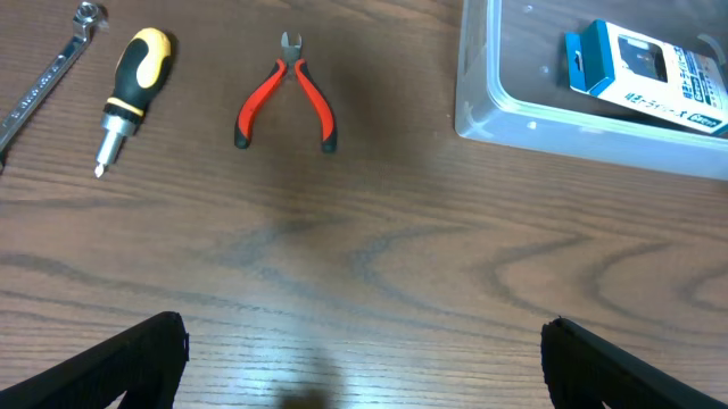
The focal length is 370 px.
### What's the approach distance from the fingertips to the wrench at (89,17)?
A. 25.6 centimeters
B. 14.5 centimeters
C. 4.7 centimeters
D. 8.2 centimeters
A

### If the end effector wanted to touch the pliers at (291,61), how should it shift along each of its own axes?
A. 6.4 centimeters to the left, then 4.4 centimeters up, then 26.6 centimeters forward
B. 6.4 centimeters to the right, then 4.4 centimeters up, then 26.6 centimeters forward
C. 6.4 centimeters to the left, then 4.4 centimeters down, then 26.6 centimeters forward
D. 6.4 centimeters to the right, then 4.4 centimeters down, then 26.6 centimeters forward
A

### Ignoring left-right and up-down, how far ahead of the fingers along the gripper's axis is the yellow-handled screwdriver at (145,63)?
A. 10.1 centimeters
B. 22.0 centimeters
B

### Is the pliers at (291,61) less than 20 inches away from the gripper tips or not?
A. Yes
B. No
A

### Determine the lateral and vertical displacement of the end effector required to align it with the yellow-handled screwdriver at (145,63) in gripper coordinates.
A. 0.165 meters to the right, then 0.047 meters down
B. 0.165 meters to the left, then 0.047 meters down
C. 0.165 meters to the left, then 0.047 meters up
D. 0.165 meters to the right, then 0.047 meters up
C

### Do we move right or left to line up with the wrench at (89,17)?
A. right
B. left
B

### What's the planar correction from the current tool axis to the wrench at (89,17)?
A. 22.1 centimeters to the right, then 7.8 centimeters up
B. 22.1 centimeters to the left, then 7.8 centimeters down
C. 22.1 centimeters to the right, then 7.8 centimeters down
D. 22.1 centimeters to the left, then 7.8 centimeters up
D

